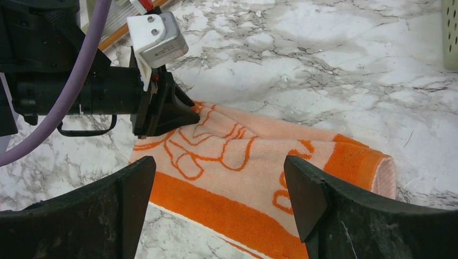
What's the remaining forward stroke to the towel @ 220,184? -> 0.065 m
